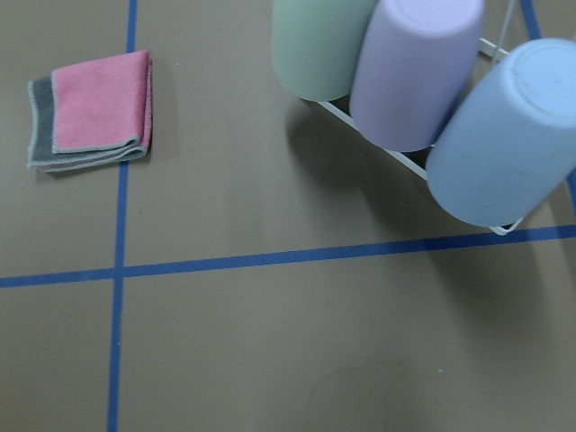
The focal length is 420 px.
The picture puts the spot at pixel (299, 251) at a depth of 0.37 meters.
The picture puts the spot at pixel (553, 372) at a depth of 0.30 meters.
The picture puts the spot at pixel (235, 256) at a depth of 0.38 meters.
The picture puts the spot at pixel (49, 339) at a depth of 0.40 meters.
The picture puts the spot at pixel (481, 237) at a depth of 0.34 meters.
